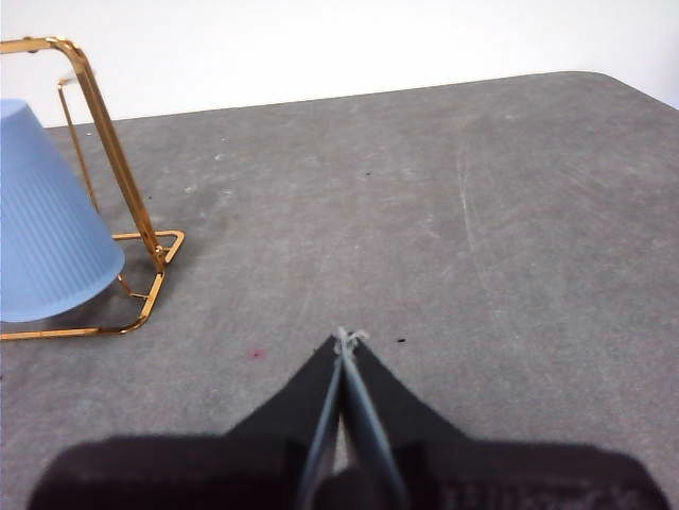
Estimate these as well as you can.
1. Which is more close to camera, the spot at pixel [611, 231] or the spot at pixel [20, 21]?
The spot at pixel [611, 231].
2. Is the spot at pixel [364, 302] in excess of 0.68 m from the lens?
No.
3. Is the spot at pixel [331, 120] more distant from the camera than 0.4 m?
Yes.
4. The spot at pixel [383, 167] or the spot at pixel [416, 57]: which one is farther away from the camera?
The spot at pixel [416, 57].
